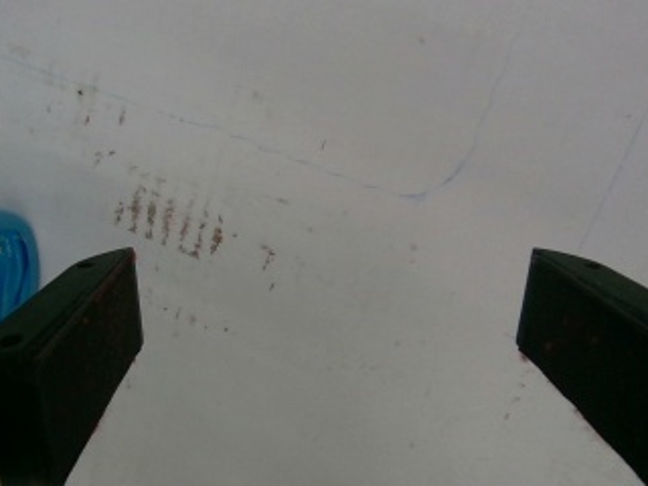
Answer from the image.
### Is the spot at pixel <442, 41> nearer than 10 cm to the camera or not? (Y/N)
N.

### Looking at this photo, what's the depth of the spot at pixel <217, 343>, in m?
0.277 m.

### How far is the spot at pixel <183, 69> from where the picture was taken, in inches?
10.0 in.

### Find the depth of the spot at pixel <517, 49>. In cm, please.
23.3 cm.

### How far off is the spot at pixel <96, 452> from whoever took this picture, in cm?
30.1 cm.

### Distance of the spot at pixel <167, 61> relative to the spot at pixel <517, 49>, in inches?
7.6 in.

